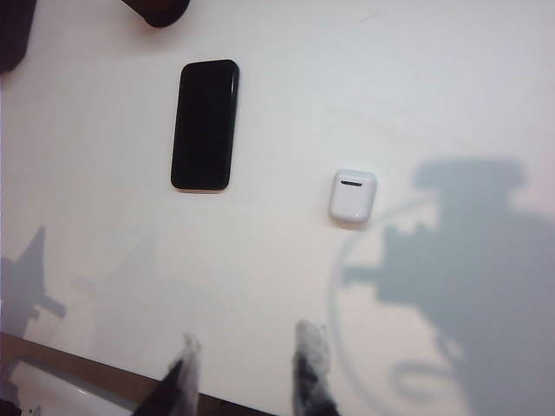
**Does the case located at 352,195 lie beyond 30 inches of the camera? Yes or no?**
no

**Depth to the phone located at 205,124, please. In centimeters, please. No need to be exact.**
49 centimeters

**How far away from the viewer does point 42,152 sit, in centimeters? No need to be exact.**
61 centimeters

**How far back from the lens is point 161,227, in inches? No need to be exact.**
20 inches

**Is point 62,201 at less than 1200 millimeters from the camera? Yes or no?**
yes

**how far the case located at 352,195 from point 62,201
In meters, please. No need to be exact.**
0.43 meters

